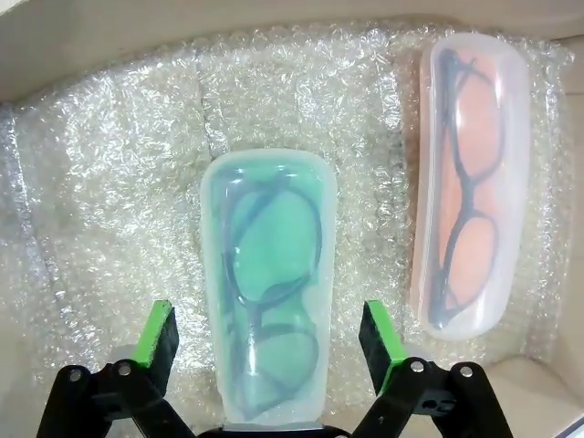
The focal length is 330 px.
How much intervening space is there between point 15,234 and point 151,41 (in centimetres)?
12.4

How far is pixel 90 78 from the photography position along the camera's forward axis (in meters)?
0.13

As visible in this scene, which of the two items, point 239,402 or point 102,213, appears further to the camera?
point 239,402

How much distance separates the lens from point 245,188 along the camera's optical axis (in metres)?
0.14

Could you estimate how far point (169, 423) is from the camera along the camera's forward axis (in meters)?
0.07

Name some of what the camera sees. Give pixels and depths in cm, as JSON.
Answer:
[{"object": "mint green case", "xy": [269, 284], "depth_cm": 15.5}, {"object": "pink case", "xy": [467, 182], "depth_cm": 15.0}]

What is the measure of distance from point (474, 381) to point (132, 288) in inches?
6.77

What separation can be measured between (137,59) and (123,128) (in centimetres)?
3.6

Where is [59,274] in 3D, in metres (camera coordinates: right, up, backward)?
(-0.136, -0.029, -0.158)

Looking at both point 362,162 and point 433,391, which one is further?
point 362,162

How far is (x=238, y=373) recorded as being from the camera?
0.17 meters

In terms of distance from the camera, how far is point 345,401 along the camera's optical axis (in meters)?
0.20

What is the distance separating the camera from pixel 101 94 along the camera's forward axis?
0.14 m

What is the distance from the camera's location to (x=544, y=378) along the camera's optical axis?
0.18 meters

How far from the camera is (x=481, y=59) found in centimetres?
13.6

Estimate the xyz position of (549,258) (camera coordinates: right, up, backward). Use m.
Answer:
(0.179, -0.023, -0.179)

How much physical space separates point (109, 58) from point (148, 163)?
0.187ft

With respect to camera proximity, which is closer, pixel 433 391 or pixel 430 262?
pixel 433 391
